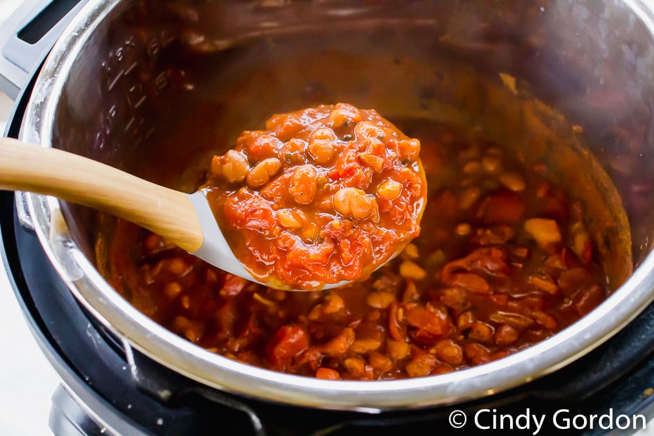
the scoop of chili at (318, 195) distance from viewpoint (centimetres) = 34.7
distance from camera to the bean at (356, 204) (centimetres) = 33.3
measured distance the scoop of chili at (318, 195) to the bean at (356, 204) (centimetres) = 2.1
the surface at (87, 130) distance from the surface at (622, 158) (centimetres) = 22.9
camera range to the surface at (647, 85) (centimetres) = 35.1
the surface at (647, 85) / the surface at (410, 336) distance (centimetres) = 15.0
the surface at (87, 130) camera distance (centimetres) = 34.5
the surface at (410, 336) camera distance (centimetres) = 39.5
